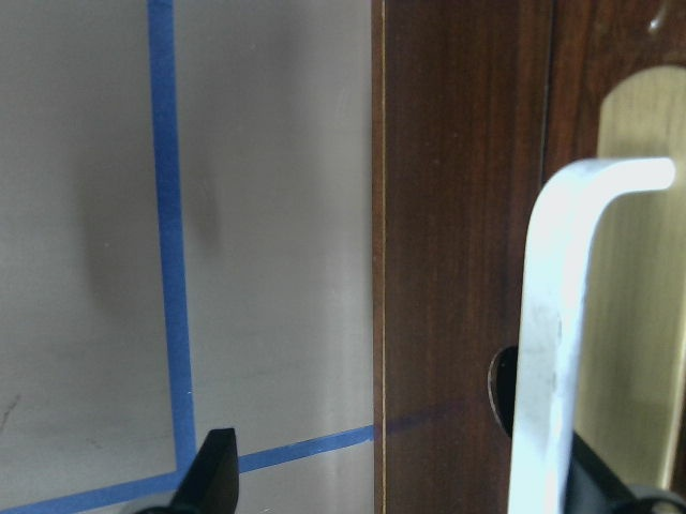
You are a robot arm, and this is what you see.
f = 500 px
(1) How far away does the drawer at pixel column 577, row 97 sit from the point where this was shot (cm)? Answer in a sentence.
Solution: The drawer at pixel column 577, row 97 appears at a camera distance of 14.7 cm.
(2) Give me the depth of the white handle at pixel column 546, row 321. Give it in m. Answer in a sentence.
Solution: The white handle at pixel column 546, row 321 appears at a camera distance of 0.115 m.
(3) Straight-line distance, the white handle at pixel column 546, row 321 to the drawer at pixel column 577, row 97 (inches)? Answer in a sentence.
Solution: From the white handle at pixel column 546, row 321 to the drawer at pixel column 577, row 97 it is 2.9 in.
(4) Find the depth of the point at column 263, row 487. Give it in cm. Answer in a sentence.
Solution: The point at column 263, row 487 sits 27.1 cm from the camera.
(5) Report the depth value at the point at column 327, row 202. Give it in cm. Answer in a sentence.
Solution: Seen from the camera, the point at column 327, row 202 lies at a depth of 25.7 cm.
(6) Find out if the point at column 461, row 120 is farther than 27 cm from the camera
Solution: no
